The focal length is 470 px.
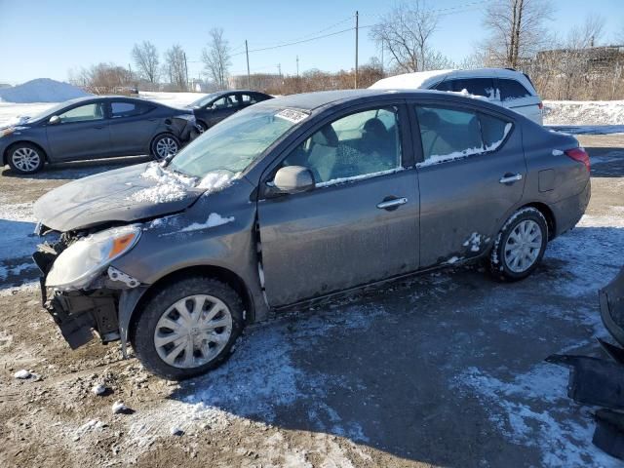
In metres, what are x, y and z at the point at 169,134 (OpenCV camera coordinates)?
(-3.23, -2.26, 10.64)

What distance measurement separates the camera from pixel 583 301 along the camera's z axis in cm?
388

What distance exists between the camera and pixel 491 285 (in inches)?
166

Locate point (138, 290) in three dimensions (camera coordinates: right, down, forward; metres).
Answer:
(-1.00, 0.32, 2.72)

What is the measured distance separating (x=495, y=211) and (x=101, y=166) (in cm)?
913

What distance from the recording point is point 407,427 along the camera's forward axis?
8.43 ft

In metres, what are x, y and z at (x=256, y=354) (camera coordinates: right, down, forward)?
(-0.38, 0.83, 3.26)

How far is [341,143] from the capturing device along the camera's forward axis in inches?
130

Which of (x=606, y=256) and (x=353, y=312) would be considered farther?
(x=606, y=256)

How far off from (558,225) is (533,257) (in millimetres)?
381

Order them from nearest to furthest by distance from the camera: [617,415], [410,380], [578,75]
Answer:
[617,415] → [410,380] → [578,75]

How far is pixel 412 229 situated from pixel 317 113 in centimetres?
110

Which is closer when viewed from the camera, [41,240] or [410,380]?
[410,380]

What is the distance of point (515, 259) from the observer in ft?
13.6

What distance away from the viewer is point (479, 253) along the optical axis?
396cm

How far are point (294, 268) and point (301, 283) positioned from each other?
127 mm

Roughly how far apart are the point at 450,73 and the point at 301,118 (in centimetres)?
609

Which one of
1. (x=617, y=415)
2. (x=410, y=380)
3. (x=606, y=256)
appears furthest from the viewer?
(x=606, y=256)

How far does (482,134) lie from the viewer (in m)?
3.88

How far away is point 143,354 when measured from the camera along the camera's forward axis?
2.81 meters

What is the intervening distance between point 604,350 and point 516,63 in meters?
28.9

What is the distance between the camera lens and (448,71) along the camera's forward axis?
842 cm

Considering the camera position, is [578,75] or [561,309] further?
[578,75]
